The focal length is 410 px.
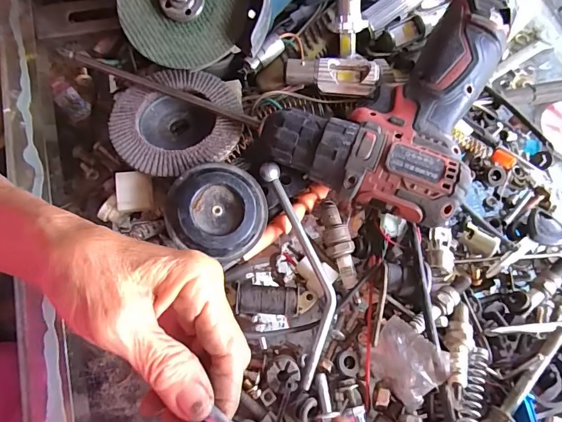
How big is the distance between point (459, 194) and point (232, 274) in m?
0.163

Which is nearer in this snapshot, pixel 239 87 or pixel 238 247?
pixel 238 247

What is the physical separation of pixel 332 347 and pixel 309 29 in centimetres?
25.9

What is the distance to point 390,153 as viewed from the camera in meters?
0.268

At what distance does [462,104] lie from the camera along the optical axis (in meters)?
0.296

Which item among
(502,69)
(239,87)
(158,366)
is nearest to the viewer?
(158,366)

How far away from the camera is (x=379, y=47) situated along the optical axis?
1.180ft

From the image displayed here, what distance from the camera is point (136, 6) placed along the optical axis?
0.915ft

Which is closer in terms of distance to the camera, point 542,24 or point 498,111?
point 498,111

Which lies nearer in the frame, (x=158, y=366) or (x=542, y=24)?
(x=158, y=366)

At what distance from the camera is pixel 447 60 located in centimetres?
29.4

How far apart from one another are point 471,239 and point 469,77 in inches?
4.63

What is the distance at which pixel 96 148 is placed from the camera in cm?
32.8

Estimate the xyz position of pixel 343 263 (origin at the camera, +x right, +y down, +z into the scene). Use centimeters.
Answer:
(4.5, 3.8, 29.7)

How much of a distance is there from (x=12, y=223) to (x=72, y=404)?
0.414 feet

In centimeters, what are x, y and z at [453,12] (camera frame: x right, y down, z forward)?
(13.2, -15.2, 31.3)

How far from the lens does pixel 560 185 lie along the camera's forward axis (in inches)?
13.79

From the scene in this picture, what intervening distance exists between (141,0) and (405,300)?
0.276 metres

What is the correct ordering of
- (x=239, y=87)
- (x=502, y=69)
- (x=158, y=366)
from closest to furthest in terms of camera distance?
(x=158, y=366) < (x=239, y=87) < (x=502, y=69)

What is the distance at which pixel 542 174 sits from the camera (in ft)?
1.126

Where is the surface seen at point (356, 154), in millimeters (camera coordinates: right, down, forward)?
(49, -37, 268)

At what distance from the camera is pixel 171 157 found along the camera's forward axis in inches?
11.46

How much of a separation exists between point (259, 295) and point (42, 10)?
1.044ft
